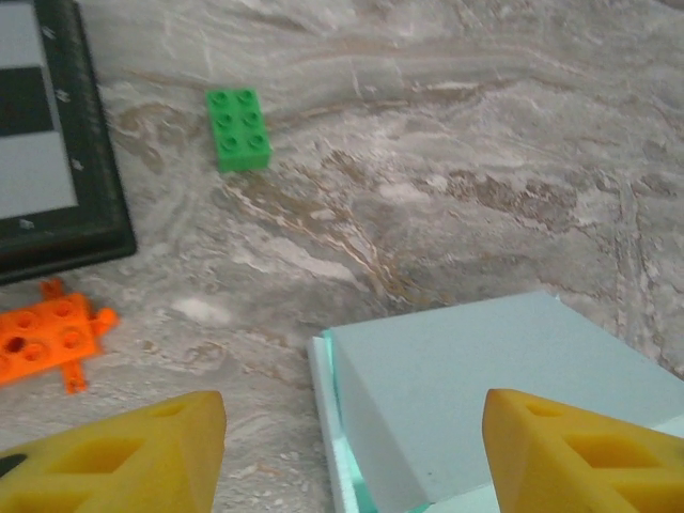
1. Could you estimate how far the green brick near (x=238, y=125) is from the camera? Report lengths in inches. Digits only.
10.2
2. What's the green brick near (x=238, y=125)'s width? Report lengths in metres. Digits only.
0.032
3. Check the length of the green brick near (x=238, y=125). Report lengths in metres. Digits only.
0.050
